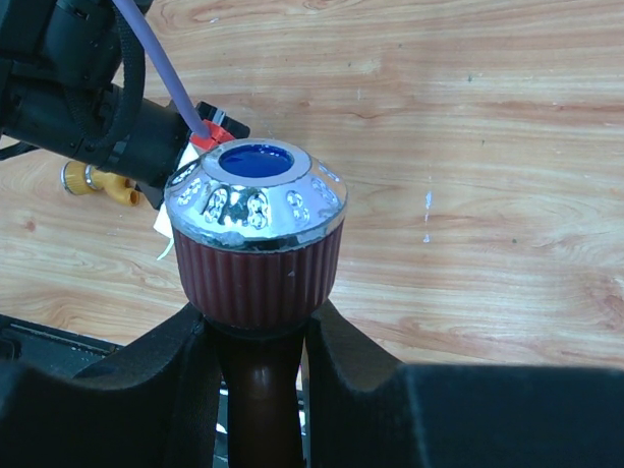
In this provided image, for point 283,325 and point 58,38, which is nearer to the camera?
point 283,325

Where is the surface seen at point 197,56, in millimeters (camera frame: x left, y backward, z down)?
(120, -450, -187)

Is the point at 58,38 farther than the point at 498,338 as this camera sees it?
No

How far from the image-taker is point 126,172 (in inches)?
11.33

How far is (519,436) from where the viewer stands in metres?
0.033

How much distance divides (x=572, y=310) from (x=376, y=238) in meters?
0.154

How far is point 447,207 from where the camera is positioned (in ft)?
1.196

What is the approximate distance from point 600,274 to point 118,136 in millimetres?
345

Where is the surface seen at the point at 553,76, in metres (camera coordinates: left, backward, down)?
(-0.184, -0.346, -0.121)

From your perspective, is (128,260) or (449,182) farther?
(128,260)

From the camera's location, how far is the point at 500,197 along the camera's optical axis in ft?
1.155

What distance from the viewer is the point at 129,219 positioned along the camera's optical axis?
18.37 inches

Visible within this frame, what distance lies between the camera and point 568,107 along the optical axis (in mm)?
341

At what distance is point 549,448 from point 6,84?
0.885 ft

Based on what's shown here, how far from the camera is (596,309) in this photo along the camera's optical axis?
1.075ft

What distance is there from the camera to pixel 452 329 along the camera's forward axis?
35.7cm

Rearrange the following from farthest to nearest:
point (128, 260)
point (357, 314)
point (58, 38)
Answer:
point (128, 260) > point (357, 314) > point (58, 38)

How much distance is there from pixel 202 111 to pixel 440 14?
0.229 metres

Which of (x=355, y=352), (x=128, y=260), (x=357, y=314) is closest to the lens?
(x=355, y=352)

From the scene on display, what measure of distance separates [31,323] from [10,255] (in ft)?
0.300

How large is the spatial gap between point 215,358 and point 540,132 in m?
0.329

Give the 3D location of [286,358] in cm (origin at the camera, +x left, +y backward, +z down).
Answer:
(0.7, -11.0, 3.1)

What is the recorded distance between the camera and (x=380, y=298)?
377 mm
